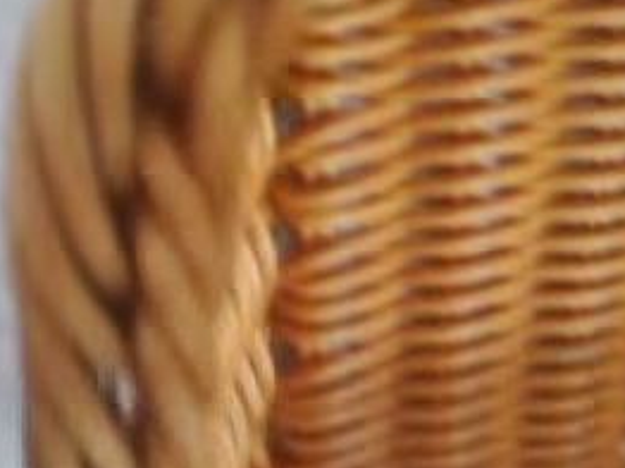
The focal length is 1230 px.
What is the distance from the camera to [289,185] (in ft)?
0.612

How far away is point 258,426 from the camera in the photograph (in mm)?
206

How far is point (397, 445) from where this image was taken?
0.218 metres

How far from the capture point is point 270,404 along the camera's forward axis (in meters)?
0.207

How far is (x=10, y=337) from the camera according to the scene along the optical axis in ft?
0.668

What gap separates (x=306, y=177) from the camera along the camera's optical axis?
18.6 centimetres

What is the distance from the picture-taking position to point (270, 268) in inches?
7.59

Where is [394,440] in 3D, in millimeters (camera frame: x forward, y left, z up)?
(217, -14, -36)

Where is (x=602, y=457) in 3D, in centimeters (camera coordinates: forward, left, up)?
(22.6, -5.2, -4.0)

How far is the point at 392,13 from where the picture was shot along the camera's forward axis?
0.178 m

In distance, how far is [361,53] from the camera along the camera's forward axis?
0.586 ft

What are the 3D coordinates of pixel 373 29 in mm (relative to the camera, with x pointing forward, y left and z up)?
(178, -9, 30)

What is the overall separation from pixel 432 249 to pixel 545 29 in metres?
0.039
